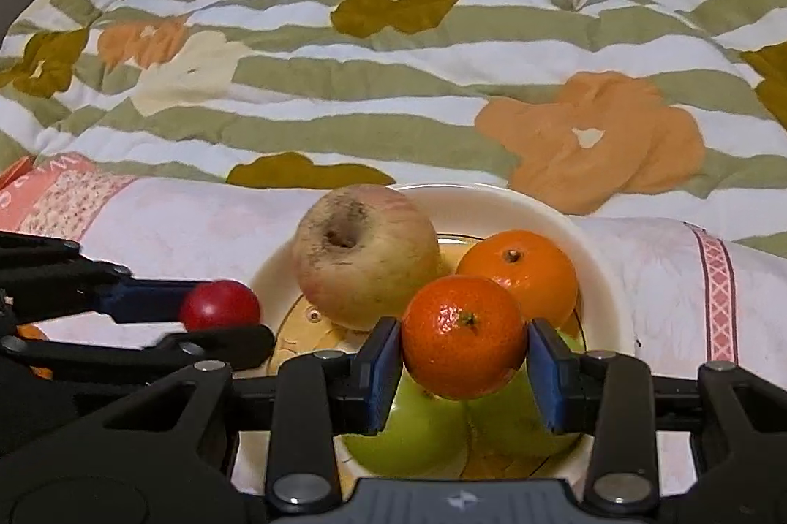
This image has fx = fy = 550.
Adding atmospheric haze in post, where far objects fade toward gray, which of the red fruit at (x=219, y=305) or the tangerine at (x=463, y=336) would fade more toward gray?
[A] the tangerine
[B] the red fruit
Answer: B
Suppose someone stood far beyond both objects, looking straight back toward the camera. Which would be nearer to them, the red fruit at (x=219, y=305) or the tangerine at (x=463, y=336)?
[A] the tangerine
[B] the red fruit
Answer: B
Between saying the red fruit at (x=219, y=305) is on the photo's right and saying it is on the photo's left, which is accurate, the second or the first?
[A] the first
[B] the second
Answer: B
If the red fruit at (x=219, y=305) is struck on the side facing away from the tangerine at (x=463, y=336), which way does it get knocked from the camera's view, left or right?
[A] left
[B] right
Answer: B
